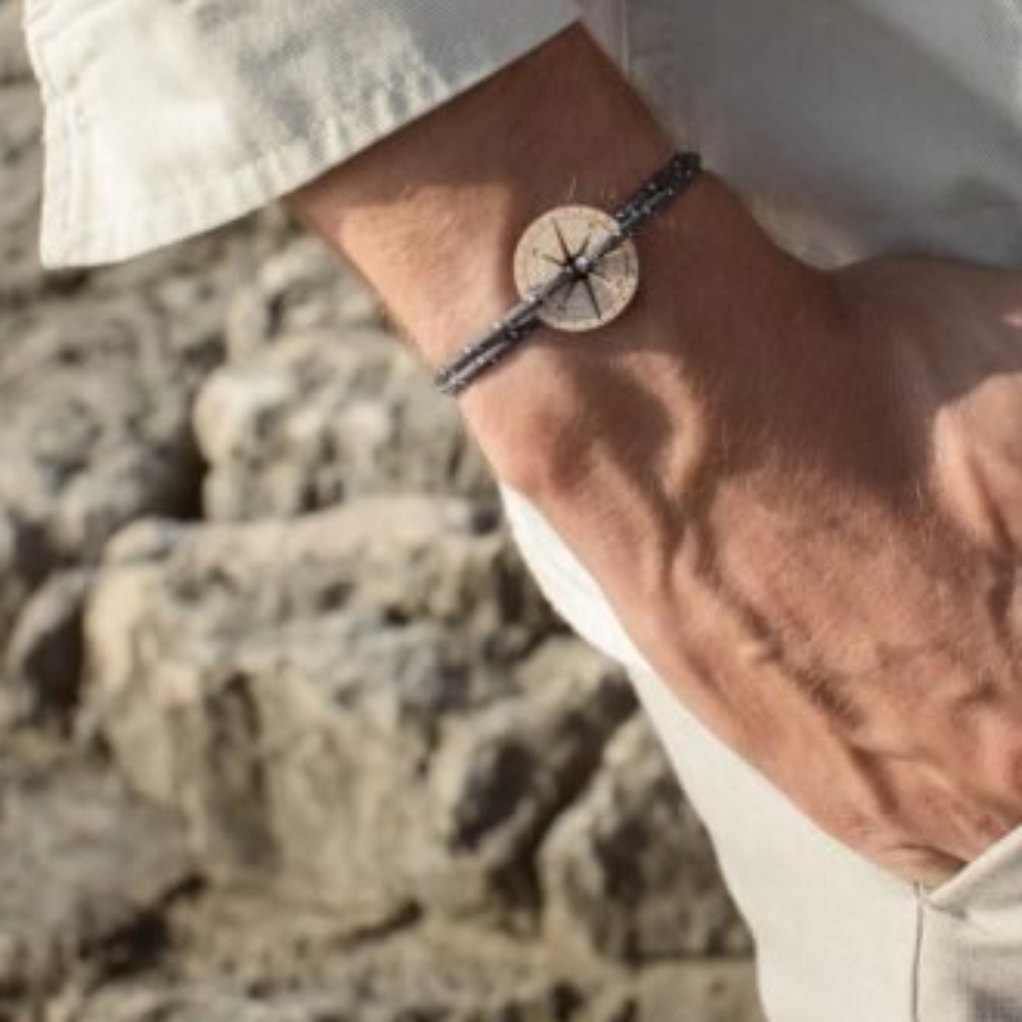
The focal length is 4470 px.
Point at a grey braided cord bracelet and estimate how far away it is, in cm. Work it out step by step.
Location: (568, 274)
Opposite edges: (441, 391), (698, 156)
Span in the image = sqrt((698 - 441)^2 + (391 - 156)^2) = 348 px
Physical span: about 6.5 cm
Distance from the camera = focal length * physical span / span in the image = 4470 * 6.5 / 348 = 83.5 cm
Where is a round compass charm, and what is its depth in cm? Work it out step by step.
Location: (571, 255)
Opposite edges: (537, 218), (614, 317)
Span in the image = sqrt((614 - 537)^2 + (317 - 218)^2) = 125 px
Physical span: about 2.3 cm
Distance from the camera = focal length * physical span / span in the image = 4470 * 2.3 / 125 = 82.2 cm
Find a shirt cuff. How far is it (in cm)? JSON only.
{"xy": [277, 29], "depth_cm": 82.8}
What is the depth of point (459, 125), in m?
0.84
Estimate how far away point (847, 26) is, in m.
0.86
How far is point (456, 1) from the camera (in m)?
0.83
